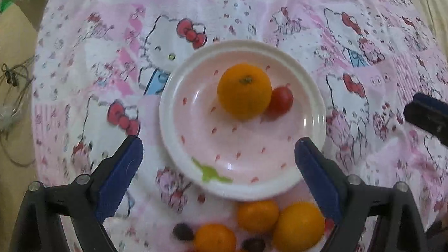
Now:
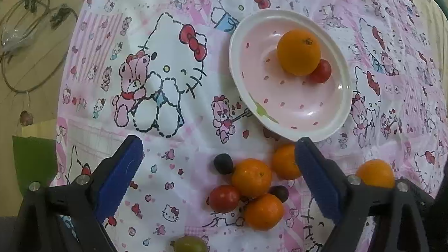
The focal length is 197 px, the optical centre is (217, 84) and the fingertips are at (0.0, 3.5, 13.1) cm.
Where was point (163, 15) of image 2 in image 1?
[90, 100]
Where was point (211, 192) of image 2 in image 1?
out of view
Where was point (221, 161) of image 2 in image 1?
[180, 230]
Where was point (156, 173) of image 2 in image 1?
[125, 247]
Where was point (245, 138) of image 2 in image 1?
[202, 203]
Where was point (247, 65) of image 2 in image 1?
[187, 125]
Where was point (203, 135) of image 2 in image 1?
[156, 210]
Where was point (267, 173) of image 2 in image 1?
[227, 238]
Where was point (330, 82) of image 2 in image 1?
[296, 108]
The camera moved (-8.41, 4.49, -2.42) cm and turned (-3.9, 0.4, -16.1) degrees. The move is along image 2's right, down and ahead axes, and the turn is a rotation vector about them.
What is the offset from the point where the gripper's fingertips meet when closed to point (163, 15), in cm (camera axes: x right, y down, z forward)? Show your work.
Same point in image 1: (90, 100)
Lens distortion: too large to triangulate
Depth by eye ≈ 22.1 cm
Right of the camera ≈ -6.5 cm
Down from the camera ≈ -8.2 cm
From the fingertips = (right, down, depth) − fingertips = (-6.5, -8.2, 22.1) − (0.0, 3.5, 13.1) = (-6.5, -11.7, 9.0) cm
If I closed now, would that point be between the fingertips? no
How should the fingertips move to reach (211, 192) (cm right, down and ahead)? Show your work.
Same point in image 1: out of view, so can't triangulate
Depth by eye ≈ 17.5 cm
Right of the camera ≈ -0.6 cm
Down from the camera ≈ 10.7 cm
From the fingertips = (right, down, depth) − fingertips = (-0.6, 10.7, 17.5) − (0.0, 3.5, 13.1) = (-0.6, 7.2, 4.4) cm
If I closed now, would that point be between the fingertips? no
